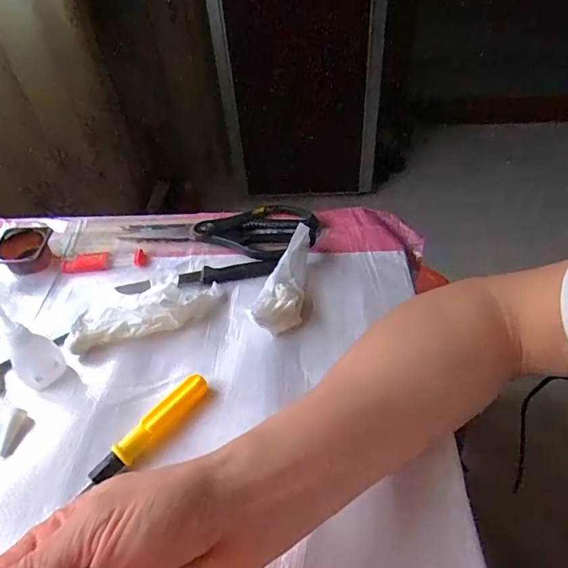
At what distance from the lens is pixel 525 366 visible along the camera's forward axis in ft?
1.012

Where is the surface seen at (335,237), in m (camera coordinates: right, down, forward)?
(0.056, -0.051, 0.489)

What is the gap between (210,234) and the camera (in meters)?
0.488

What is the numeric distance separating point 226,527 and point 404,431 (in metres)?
0.123

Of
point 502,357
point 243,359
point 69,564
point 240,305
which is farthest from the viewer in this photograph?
point 240,305

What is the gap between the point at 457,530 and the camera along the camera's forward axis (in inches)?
10.92

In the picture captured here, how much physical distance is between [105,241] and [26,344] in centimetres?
18.2

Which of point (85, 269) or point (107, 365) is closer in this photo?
point (107, 365)

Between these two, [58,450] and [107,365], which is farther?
[107,365]

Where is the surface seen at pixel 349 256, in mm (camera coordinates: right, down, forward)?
(69, -29, 469)

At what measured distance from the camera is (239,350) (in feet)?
1.255

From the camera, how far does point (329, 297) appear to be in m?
0.430

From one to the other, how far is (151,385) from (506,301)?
0.912ft

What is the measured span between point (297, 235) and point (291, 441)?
24.4 cm

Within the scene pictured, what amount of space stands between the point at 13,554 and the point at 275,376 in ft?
0.656

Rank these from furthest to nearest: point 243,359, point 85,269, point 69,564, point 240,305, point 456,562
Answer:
1. point 85,269
2. point 240,305
3. point 243,359
4. point 456,562
5. point 69,564

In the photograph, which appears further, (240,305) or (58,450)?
(240,305)

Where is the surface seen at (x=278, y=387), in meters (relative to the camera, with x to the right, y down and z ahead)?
(-0.004, 0.082, 0.353)

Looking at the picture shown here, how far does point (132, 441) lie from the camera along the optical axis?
31.6 centimetres

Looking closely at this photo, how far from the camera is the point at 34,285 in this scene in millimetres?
469

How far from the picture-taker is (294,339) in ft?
1.271

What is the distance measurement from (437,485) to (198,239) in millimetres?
331

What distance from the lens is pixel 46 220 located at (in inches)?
21.14
